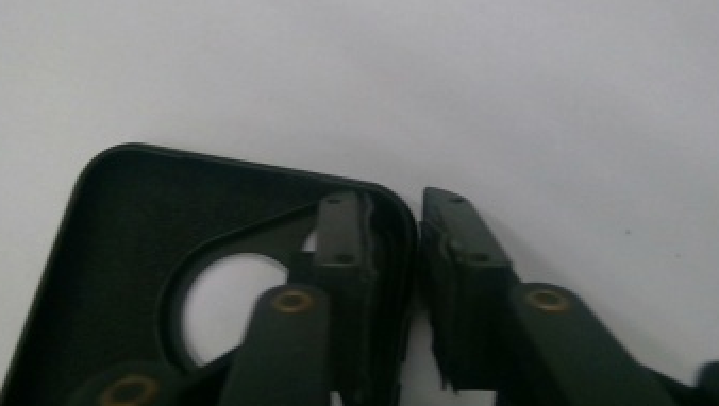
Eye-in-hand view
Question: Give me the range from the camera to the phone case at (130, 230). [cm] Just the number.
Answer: 9.4

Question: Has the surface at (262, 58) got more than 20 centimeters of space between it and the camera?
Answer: no

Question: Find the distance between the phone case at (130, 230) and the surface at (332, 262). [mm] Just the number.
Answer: 48

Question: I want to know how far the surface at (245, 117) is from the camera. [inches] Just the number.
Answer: 4.8

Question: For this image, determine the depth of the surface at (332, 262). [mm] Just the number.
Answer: 73

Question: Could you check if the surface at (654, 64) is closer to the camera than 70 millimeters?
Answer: no

